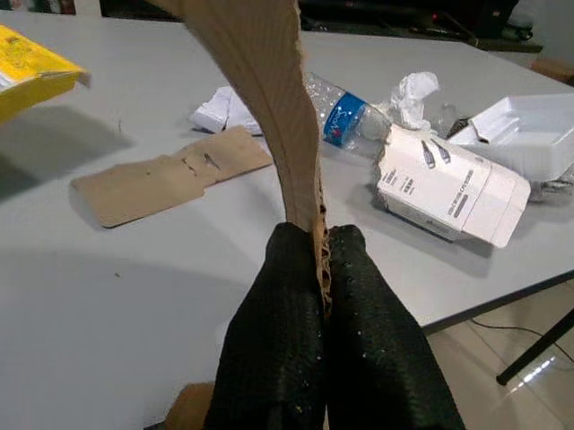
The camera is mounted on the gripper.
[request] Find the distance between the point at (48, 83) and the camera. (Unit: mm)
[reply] 228mm
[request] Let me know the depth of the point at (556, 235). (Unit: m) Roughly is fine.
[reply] 0.31m
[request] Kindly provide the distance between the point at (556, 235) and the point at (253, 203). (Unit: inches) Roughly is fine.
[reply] 10in
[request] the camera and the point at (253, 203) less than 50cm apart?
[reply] Yes
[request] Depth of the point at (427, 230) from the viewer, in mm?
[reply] 280mm
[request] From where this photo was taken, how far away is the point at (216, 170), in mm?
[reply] 295mm
